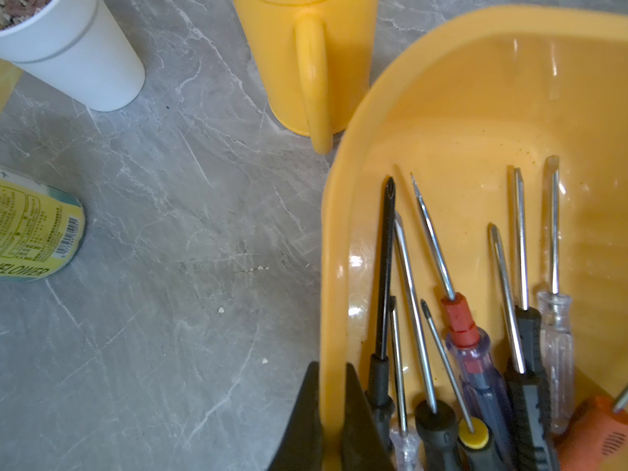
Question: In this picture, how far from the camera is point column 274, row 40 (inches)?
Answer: It's about 5.8 inches away.

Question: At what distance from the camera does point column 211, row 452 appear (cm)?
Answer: It's 18.4 centimeters away.

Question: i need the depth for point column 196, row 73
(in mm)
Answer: 255 millimeters from the camera.

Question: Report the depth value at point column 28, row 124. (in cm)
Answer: Around 25.8 centimeters.

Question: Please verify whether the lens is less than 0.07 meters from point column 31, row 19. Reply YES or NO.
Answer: NO

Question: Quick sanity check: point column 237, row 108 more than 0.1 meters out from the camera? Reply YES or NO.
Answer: YES

